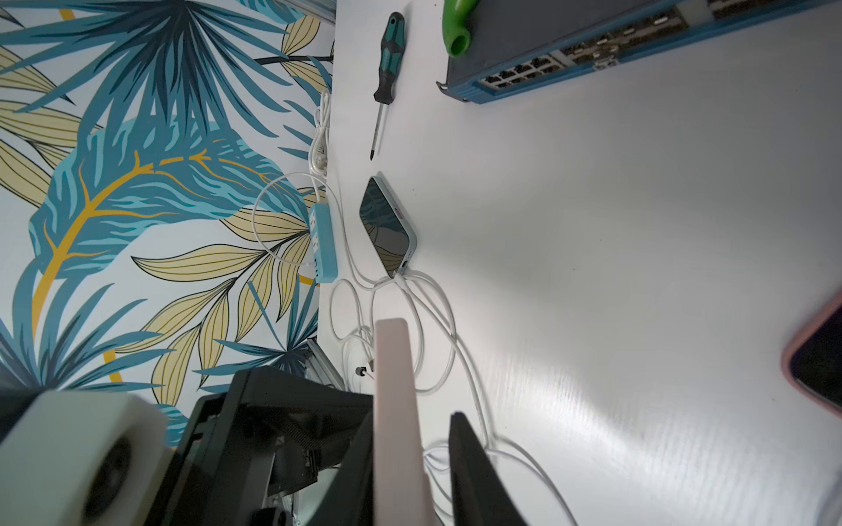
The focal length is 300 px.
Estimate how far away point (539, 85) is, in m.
0.23
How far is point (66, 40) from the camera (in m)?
0.47
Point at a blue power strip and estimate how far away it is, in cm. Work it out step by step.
Position in the image: (320, 212)
Endpoints: (318, 203), (327, 283)
Apparent size = √((327 - 318)² + (283 - 203)²) = 81 px
True size ≈ 16.5 cm
Depth = focal length × true size / apparent size = 300 × 16.5 / 81 = 61.1 cm
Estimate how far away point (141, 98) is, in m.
0.53
